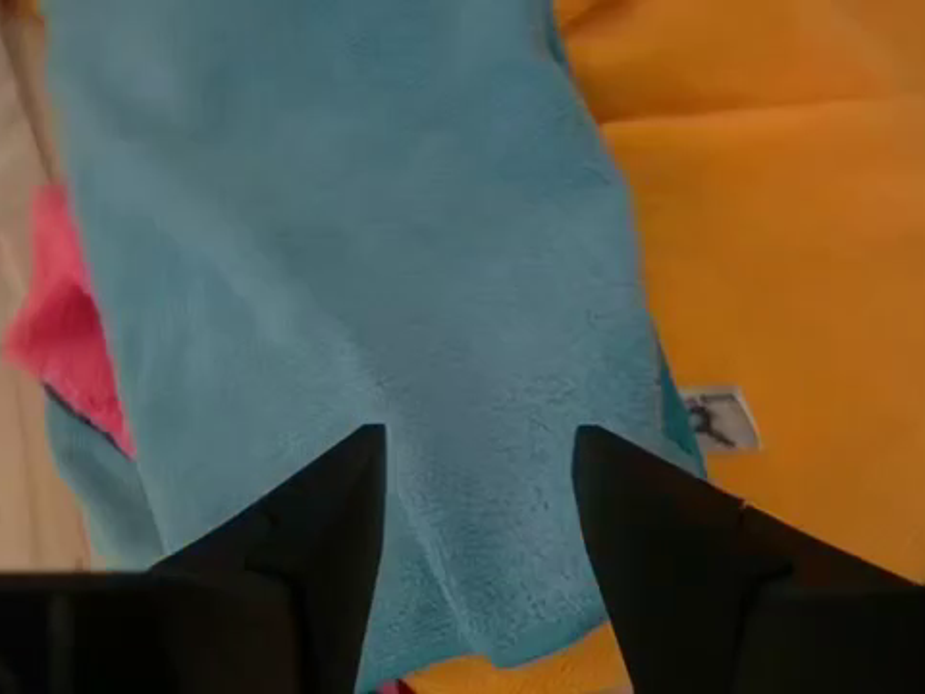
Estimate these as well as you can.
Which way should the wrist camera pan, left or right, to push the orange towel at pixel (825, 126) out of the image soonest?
left
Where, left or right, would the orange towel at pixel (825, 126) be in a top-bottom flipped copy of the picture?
right
